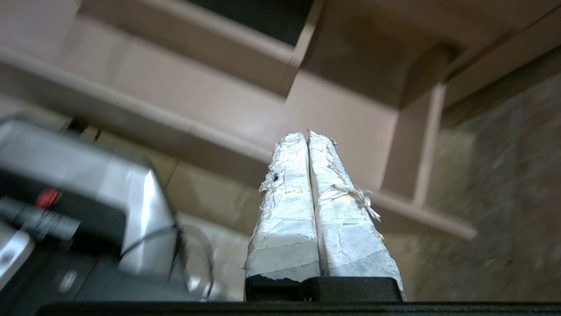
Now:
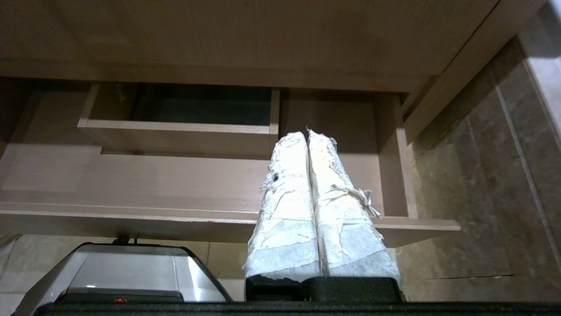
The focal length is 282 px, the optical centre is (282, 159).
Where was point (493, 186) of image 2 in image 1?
[523, 171]
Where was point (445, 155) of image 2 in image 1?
[470, 133]
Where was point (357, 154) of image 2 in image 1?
[377, 102]
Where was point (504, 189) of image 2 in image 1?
[537, 175]
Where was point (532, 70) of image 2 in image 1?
out of view
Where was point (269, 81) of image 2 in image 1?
out of view
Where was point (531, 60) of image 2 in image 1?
out of view
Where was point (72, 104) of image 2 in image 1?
out of view
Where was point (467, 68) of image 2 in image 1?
[553, 31]
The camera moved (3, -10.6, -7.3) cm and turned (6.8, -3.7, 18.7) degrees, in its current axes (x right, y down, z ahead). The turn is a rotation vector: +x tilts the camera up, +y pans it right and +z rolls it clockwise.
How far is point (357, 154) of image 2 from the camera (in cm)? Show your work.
Match in image 1: (377, 102)
Lens distortion: small
Without the rotation = (377, 102) rotated by (-6.8, 3.7, -18.7) degrees = (377, 105)
Disparity in y = 105 - 154 = -49 px
Pixels from centre = 105 - 159 = -54 px
Depth = (focal length · move down - pixels from centre · move ahead) / disparity = (282 · (-10.6) - (-54) · (-7.3)) / (-49) = (-2989.2 - 394.2) / (-49) = -3383.4 / (-49) = 69.0 cm
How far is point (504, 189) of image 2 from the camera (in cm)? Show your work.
Match in image 1: (537, 175)
Lens distortion: small
Without the rotation = (537, 175) rotated by (-6.8, 3.7, -18.7) degrees = (567, 119)
Disparity in y = 119 - 189 = -70 px
Pixels from centre = 119 - 159 = -40 px
Depth = (focal length · move down - pixels from centre · move ahead) / disparity = (282 · (-10.6) - (-40) · (-7.3)) / (-70) = (-2989.2 - 292) / (-70) = -3281.2 / (-70) = 46.9 cm
